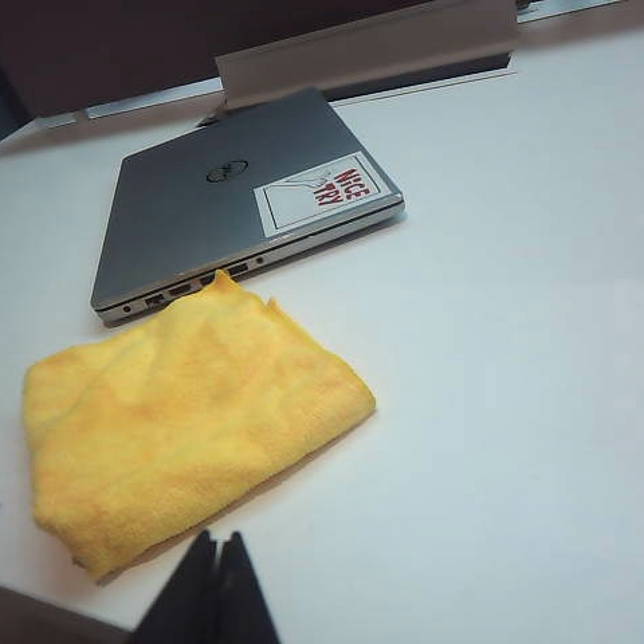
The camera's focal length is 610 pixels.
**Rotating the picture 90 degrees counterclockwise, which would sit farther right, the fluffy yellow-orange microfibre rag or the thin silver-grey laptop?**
The fluffy yellow-orange microfibre rag.

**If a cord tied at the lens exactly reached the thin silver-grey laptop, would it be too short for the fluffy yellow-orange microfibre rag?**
No.

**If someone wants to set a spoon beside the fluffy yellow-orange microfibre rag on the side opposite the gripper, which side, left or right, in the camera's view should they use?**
Left.

